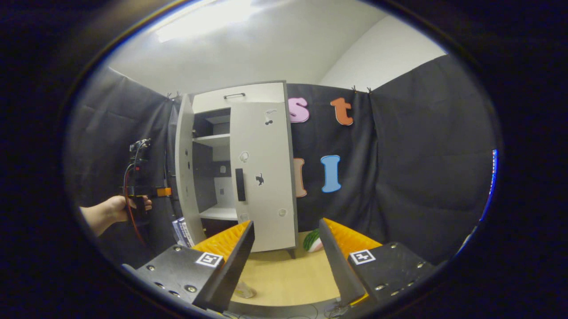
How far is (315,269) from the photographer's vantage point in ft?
1.879

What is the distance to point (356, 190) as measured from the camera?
1.022 metres

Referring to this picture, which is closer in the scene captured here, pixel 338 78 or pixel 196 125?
pixel 196 125

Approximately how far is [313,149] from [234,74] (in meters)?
2.259

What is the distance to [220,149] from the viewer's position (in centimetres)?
90.9

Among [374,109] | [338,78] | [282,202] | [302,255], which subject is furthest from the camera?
[338,78]

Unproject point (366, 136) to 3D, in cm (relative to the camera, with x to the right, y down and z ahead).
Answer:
(67.2, -24.8, 101.9)

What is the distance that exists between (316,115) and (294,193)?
0.746 m

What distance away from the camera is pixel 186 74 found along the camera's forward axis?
5.039 ft

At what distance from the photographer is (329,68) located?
2025 mm

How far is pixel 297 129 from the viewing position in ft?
3.293

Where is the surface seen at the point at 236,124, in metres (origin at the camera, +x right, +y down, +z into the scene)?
(-0.208, -0.189, 0.564)

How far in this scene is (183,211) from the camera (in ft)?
1.408

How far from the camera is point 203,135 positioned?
0.743 m

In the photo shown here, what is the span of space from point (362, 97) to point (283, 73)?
184.5cm

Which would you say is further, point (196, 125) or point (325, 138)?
point (325, 138)

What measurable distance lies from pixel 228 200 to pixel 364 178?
3.465ft

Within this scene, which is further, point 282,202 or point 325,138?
point 325,138

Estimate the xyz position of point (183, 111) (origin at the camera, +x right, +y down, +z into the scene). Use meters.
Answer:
(-0.433, -0.250, 0.453)

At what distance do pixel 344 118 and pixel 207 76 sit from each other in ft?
7.975

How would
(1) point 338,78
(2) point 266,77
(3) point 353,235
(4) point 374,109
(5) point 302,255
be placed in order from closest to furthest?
(3) point 353,235 < (5) point 302,255 < (4) point 374,109 < (1) point 338,78 < (2) point 266,77

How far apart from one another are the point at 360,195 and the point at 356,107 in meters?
0.856

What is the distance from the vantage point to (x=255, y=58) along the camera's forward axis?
166.3cm
